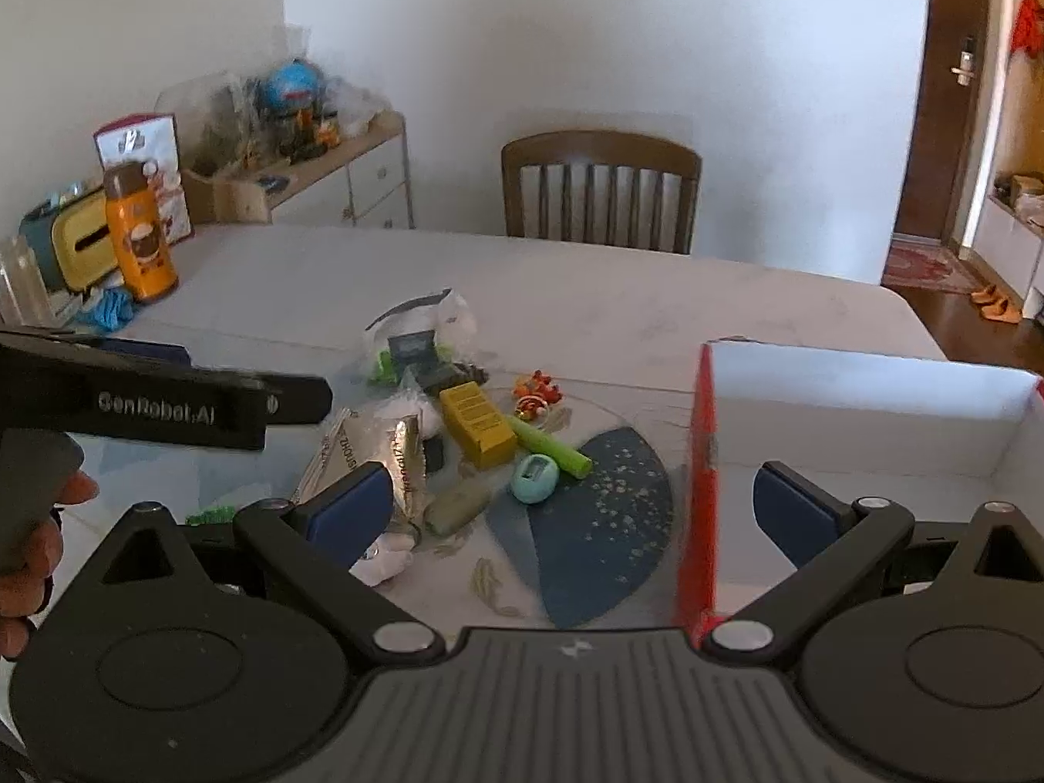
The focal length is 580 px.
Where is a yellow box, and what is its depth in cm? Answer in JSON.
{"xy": [474, 422], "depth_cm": 42.1}
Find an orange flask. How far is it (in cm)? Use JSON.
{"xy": [136, 231], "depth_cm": 58.5}
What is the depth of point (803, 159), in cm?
129.1
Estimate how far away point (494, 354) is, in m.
0.553
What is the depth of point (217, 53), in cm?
103.3
